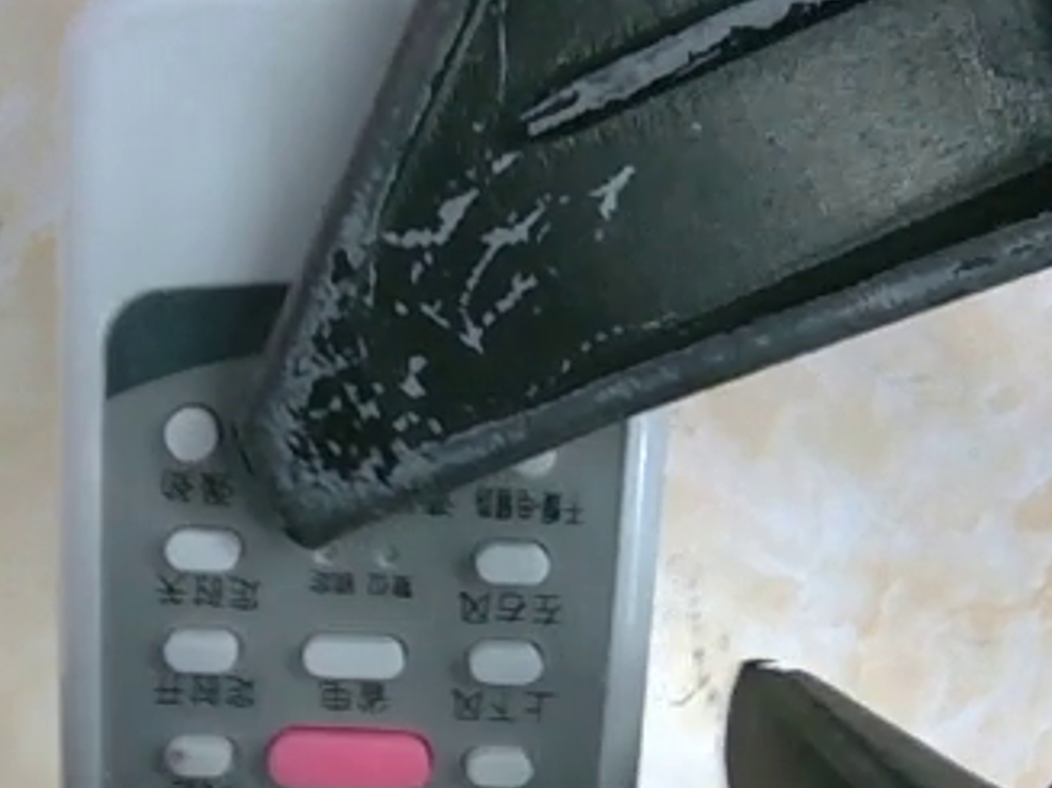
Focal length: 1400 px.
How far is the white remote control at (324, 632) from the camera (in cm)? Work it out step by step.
Physical size ≈ 5.1 cm
Edge pixels: (65, 632), (648, 632)
Size in the image = 648 - 65 = 583 px
Depth = focal length * physical size / size in the image = 1400 * 5.1 / 583 = 12.2 cm
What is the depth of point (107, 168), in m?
0.115
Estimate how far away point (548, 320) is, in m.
0.109
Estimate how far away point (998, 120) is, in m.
0.102
